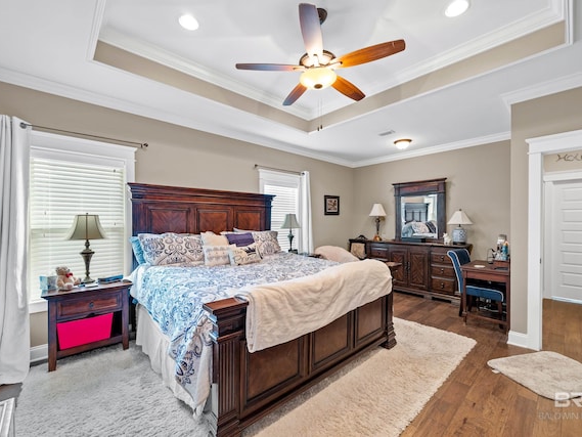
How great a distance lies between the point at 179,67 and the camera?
2.94m

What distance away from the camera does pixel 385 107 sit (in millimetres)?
3384

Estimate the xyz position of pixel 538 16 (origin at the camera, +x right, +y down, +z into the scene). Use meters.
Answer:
(2.04, -1.66, 2.21)

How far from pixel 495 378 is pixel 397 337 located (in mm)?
1003

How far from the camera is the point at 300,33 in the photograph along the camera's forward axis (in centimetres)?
248

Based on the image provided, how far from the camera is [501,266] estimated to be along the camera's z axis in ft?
11.1

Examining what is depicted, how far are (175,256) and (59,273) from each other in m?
1.05

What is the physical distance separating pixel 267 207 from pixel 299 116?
1555mm

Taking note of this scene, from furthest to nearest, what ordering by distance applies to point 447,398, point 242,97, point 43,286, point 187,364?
point 242,97, point 43,286, point 447,398, point 187,364

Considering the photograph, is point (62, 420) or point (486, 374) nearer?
point (62, 420)

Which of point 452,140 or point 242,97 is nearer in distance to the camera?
point 242,97

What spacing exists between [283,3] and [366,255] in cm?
470

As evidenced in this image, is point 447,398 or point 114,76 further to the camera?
point 114,76

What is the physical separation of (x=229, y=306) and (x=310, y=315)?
2.21ft

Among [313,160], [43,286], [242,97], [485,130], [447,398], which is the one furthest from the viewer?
[313,160]

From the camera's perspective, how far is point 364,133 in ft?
14.3

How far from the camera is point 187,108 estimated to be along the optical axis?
3.46 m

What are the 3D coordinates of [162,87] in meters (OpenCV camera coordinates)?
(-1.37, -1.39, 2.92)

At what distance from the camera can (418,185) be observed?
17.6 ft

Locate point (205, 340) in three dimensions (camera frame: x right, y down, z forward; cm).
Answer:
(-53, 75, 168)

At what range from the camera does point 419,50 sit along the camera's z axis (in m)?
2.69

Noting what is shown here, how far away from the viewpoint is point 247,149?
454cm

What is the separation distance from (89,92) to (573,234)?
7.43 m
